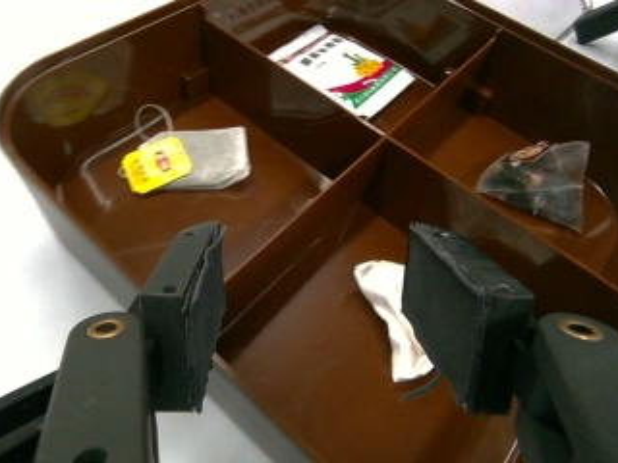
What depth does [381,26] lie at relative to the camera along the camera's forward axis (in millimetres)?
289

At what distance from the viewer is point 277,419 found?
0.109 metres

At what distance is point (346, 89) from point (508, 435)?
20.2 centimetres

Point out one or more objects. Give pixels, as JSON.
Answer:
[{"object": "white wrapper", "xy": [394, 315]}]

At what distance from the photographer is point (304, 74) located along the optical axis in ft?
0.876

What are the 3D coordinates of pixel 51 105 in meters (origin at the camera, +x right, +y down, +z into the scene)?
(-0.115, -0.057, 0.177)

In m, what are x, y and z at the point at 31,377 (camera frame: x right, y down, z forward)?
(-0.112, 0.059, 0.159)

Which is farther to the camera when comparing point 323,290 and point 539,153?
point 539,153

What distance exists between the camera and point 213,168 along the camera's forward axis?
0.213 metres

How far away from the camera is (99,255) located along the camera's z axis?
0.132 metres

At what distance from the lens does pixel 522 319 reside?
71mm

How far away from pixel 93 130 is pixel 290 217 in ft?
0.363

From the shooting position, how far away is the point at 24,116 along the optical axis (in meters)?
0.162

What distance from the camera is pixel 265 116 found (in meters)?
0.235

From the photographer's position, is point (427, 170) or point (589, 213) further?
point (589, 213)

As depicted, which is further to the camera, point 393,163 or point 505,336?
point 393,163

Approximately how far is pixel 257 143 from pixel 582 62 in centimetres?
18.1

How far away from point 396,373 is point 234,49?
0.179 meters
